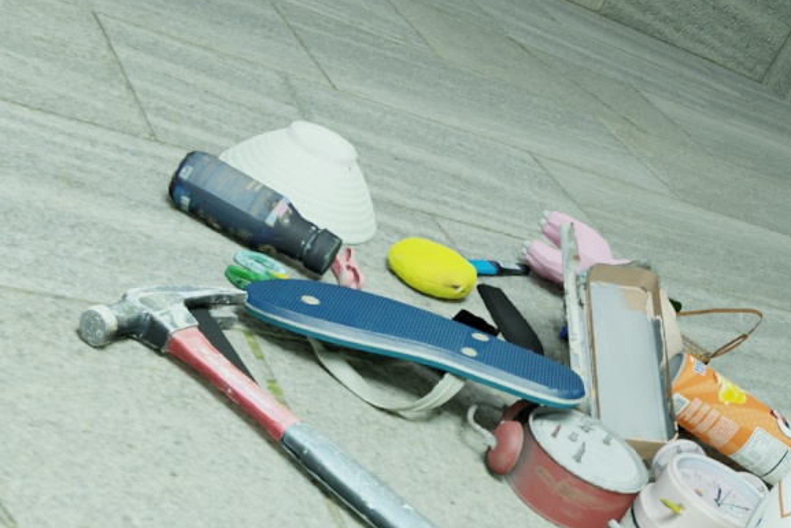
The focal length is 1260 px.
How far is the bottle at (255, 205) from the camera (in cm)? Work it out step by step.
Edges: (174, 171), (335, 259)
Actual size ~ 16.7 cm
Apparent size = sqrt((335 - 174)**2 + (259 - 171)**2) = 183 px
Distance from the camera = focal length * actual size / apparent size = 1260 * 16.7 / 183 = 115.0 cm
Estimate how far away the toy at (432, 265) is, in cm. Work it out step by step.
Edges: (388, 250), (475, 287)
Actual size ~ 9.4 cm
Apparent size = sqrt((475 - 388)**2 + (287 - 250)**2) = 95 px
Distance from the camera = focal length * actual size / apparent size = 1260 * 9.4 / 95 = 124.7 cm
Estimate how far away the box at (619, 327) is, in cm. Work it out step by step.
Edges: (562, 224), (650, 456)
Actual size ~ 23.1 cm
Apparent size = sqrt((650 - 562)**2 + (456 - 224)**2) = 248 px
Distance from the camera = focal length * actual size / apparent size = 1260 * 23.1 / 248 = 117.4 cm
